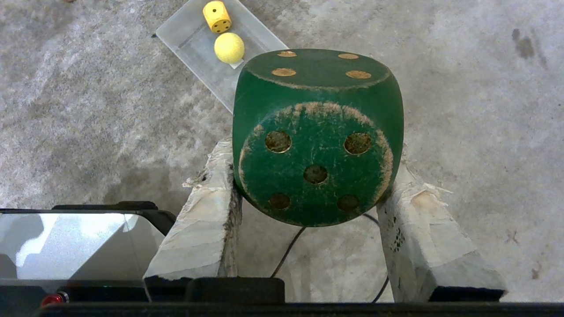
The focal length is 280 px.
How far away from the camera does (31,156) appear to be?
67.4 centimetres

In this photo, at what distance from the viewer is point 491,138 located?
63.2cm

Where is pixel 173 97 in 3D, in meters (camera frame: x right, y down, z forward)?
(-0.254, -0.152, 0.670)

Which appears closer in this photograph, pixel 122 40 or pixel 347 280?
pixel 347 280

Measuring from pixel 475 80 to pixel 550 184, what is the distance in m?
0.289

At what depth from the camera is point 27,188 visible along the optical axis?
0.667 m

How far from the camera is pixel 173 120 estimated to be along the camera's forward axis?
66.4 centimetres

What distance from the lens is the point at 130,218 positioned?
0.389 m

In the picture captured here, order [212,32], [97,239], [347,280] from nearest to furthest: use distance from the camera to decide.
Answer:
[97,239] → [347,280] → [212,32]

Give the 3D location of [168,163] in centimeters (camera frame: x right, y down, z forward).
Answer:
(-26.1, 0.6, 65.5)

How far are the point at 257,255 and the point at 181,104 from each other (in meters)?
0.393

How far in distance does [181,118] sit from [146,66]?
6.28 inches

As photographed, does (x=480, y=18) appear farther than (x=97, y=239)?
Yes

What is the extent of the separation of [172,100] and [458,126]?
67.3 cm

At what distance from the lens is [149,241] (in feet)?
1.281

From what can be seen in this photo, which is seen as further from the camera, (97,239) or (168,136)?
(168,136)

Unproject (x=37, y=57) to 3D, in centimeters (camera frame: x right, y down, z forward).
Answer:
(-60.8, -25.9, 69.9)

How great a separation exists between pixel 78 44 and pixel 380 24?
0.744 metres

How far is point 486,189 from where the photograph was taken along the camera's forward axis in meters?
0.626

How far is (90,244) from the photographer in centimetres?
38.8

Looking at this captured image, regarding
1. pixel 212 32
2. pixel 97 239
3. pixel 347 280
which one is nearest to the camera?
pixel 97 239

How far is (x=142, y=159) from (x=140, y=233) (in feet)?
1.040

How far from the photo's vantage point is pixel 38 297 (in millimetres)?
390
